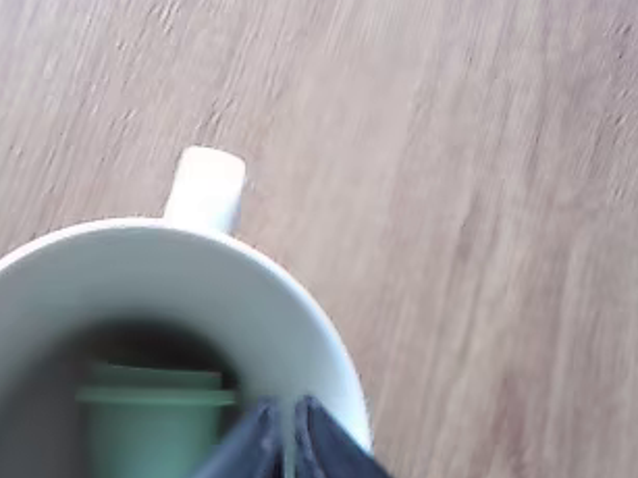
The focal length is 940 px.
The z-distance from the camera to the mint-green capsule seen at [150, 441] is 20.0 cm.
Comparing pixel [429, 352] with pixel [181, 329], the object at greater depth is pixel [429, 352].
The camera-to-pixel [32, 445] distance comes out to 22.6 cm.
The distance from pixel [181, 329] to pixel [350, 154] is 9.2 cm.
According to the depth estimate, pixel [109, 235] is 17.1 cm from the camera.
